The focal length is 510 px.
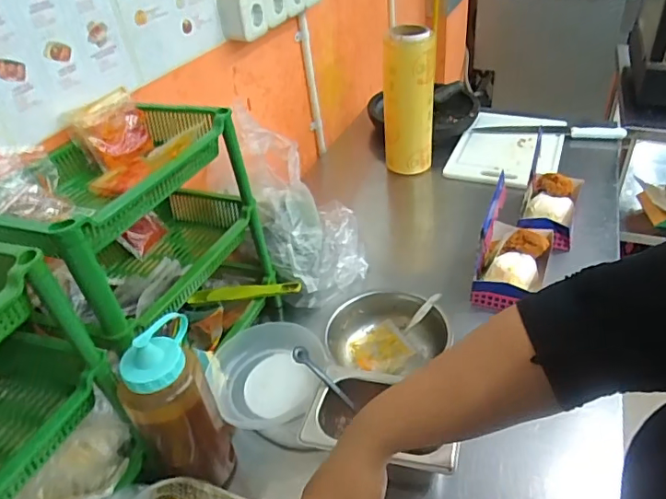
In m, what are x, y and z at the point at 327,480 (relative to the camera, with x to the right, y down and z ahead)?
(-0.004, 0.206, 0.464)

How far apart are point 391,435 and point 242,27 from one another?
0.775 metres

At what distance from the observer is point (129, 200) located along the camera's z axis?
566mm

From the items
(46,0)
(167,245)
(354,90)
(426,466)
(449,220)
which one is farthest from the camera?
(354,90)

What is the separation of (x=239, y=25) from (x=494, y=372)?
0.775 m

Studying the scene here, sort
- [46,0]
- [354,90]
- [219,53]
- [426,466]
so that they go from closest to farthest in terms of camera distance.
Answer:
[426,466] → [46,0] → [219,53] → [354,90]

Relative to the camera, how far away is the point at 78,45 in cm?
67.8

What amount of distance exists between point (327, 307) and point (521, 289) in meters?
0.324

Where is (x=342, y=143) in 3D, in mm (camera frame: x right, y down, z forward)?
(28, -282, 1357)

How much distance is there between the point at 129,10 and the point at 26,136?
226mm

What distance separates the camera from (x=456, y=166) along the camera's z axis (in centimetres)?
118.5

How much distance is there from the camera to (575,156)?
4.120 ft

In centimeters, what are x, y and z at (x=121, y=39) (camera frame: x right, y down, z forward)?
(-28.8, -29.0, 73.1)

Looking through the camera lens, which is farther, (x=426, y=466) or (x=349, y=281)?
(x=349, y=281)

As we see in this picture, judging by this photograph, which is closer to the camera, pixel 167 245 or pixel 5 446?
pixel 5 446

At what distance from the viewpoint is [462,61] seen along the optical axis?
2.702 m

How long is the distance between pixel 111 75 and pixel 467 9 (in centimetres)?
217.2

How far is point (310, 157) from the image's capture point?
129.2cm

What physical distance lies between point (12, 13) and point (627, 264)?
2.258 feet

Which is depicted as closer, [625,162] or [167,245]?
[167,245]

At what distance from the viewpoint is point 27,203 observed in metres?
0.603

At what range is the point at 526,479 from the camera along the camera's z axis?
1.987ft

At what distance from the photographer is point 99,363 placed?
54.4 centimetres
